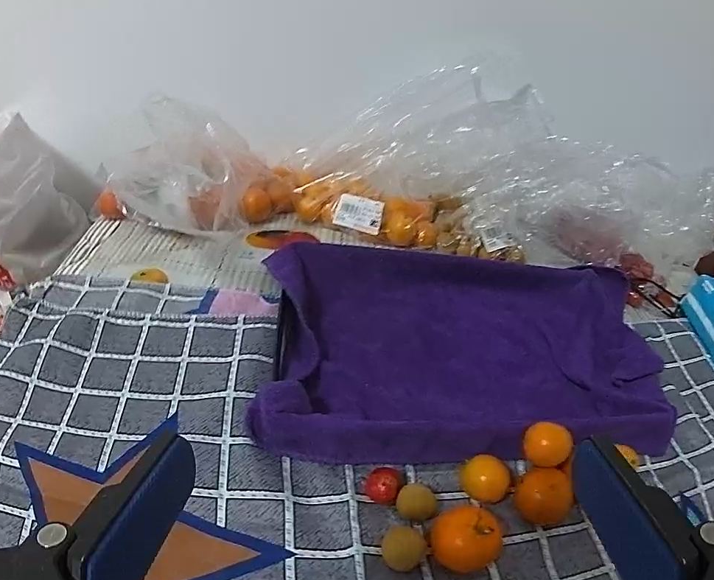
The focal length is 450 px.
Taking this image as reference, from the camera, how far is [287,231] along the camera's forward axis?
0.51 m

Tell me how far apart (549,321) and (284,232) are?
30.5 cm

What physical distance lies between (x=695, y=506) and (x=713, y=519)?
0.98 inches

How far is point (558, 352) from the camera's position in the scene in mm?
394

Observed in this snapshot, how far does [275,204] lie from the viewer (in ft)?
1.74

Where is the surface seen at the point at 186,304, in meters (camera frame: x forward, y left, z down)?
(0.391, 0.154, 0.012)

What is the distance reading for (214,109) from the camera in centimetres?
53.1

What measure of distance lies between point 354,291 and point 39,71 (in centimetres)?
55.4

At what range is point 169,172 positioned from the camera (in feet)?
1.26

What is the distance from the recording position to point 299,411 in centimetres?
28.0

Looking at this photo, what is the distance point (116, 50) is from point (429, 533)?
628mm

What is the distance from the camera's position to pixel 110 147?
55.2cm

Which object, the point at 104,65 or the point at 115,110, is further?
the point at 115,110

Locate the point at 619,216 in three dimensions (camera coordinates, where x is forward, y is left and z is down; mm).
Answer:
(443, -292, -86)

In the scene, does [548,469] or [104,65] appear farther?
[104,65]

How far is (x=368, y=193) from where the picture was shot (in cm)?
51.8

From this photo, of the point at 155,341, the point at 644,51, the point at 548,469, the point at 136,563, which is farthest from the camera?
the point at 644,51
